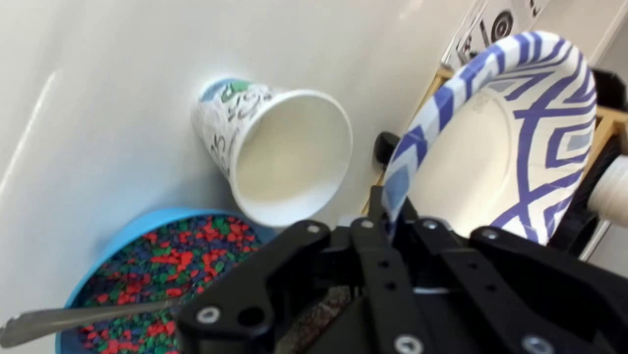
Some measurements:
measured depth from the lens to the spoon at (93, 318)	0.24 m
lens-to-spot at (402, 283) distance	0.09 m
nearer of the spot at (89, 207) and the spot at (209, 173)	the spot at (89, 207)
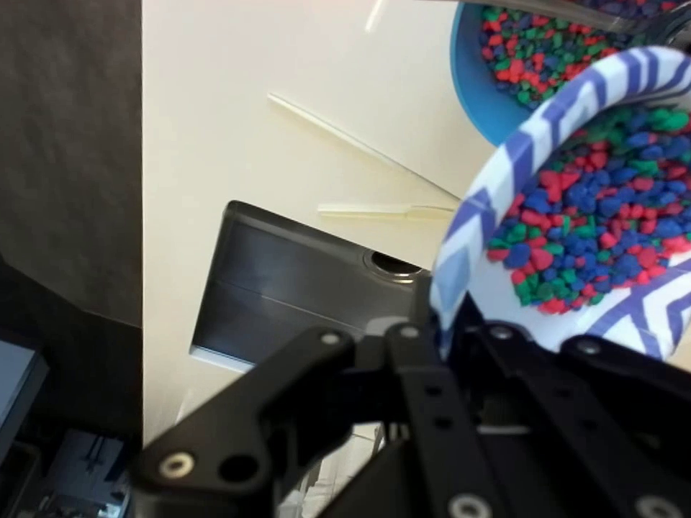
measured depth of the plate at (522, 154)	0.13 m
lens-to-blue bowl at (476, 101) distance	0.29 m
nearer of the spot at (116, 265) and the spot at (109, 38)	the spot at (109, 38)
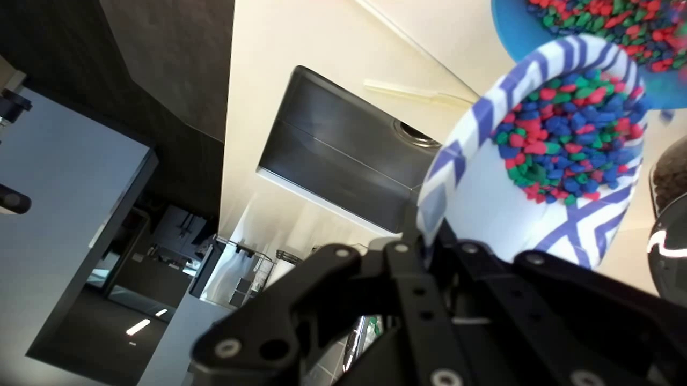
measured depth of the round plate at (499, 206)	0.19 m
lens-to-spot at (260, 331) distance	0.09 m
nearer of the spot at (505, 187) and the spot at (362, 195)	the spot at (505, 187)
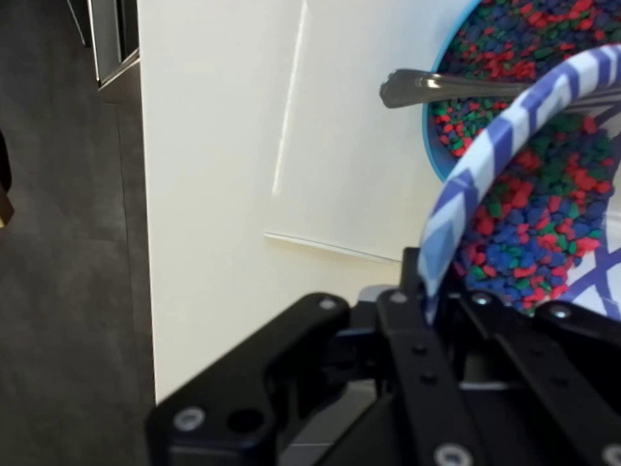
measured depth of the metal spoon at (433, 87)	0.26 m
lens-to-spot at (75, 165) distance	1.38 m
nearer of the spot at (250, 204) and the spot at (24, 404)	the spot at (250, 204)
